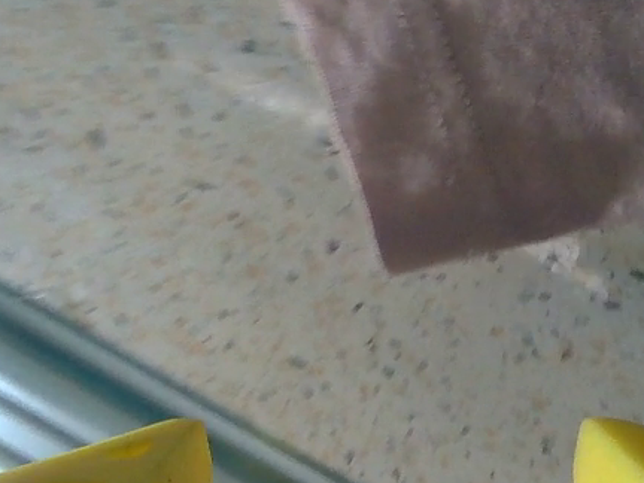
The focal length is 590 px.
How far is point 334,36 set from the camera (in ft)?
0.353

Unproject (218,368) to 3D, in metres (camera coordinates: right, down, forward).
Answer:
(-0.028, 0.035, 0.163)

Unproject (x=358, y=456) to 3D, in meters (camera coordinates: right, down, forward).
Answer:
(0.010, 0.058, 0.159)

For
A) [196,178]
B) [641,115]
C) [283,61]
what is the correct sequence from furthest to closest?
1. [196,178]
2. [283,61]
3. [641,115]

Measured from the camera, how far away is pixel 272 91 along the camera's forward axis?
0.387 feet

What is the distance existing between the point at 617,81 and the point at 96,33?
0.343ft

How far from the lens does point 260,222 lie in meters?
0.135

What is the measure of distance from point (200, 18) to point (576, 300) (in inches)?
3.68

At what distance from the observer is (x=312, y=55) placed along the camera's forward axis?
111 millimetres

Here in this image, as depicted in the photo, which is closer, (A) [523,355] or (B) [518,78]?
(B) [518,78]

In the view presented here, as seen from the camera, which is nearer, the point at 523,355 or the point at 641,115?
the point at 641,115

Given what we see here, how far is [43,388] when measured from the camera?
20.2cm

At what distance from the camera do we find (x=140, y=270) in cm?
15.7

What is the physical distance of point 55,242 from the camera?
16.4 cm

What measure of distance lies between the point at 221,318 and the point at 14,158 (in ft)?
0.217

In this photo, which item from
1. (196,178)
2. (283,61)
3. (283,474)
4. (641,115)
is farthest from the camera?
(283,474)

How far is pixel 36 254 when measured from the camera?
0.556 feet

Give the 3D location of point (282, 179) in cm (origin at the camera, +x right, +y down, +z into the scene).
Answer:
(-0.8, -1.3, 12.7)

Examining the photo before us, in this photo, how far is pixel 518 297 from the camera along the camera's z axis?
118 mm

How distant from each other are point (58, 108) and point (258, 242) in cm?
5.6

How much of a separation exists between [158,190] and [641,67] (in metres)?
0.105

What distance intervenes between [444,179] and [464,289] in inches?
0.99
